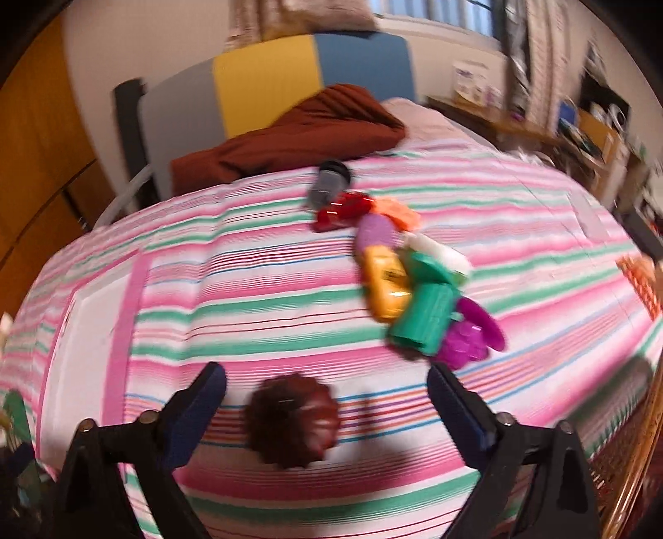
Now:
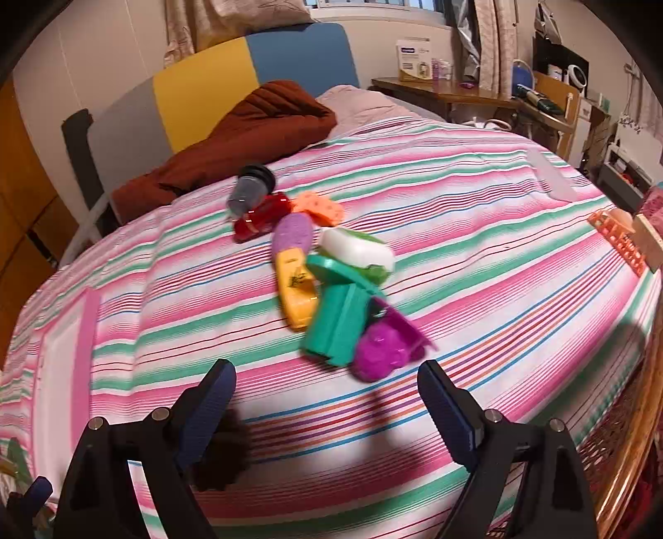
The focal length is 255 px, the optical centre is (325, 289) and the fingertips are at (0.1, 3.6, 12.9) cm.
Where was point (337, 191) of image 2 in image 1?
[410, 201]
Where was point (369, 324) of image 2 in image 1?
[455, 320]
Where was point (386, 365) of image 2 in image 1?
[467, 357]
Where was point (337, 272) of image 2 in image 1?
[439, 271]
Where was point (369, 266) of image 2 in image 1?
[454, 272]
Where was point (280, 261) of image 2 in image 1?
[370, 254]
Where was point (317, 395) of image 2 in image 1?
[402, 380]
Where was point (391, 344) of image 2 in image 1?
[475, 340]
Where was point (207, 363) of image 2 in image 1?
[285, 341]
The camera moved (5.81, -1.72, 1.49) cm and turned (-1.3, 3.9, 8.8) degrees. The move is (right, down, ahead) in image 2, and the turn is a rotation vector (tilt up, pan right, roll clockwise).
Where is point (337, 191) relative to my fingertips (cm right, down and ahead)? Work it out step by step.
Same point in image 1: (410, 201)
Lens distortion: too large to triangulate
Depth by eye ≈ 31.9 cm
Right of the camera ≈ 1.6 cm
Down from the camera ≈ -12.9 cm
Offset = (right, down, depth) - fingertips = (1.6, -12.9, 31.9) - (0.1, 3.6, 12.9) = (1.5, -16.5, 19.0) cm
Would closing now pinch that exact spot? no
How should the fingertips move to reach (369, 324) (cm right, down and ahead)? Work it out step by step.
Same point in image 1: (455, 320)
Lens distortion: too large to triangulate
Depth by eye ≈ 17.0 cm
Right of the camera = (x - centre x) × depth / focal length = (369 - 325) × 17.0 / 255 = 2.9 cm
Down from the camera = (y - centre y) × depth / focal length = (324 - 289) × 17.0 / 255 = 2.3 cm
Offset = (right, down, depth) - fingertips = (2.9, 2.3, 17.0) - (0.1, 3.6, 12.9) = (2.8, -1.3, 4.1) cm
Would closing now pinch that exact spot? no
